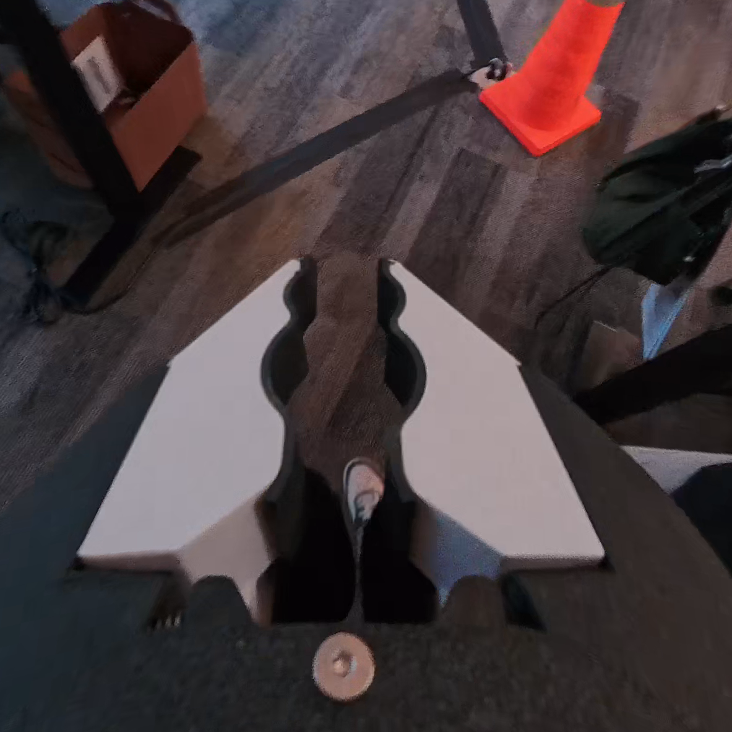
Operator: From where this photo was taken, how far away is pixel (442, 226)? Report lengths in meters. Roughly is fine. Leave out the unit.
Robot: 1.5
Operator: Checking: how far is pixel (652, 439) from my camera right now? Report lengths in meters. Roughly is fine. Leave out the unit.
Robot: 1.3
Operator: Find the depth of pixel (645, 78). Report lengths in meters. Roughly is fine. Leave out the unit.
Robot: 1.7
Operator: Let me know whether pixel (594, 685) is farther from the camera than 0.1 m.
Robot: No.
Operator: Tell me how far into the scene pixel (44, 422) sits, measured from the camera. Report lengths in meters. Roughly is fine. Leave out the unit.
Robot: 1.2
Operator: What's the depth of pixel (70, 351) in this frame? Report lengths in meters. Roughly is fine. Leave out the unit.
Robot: 1.2
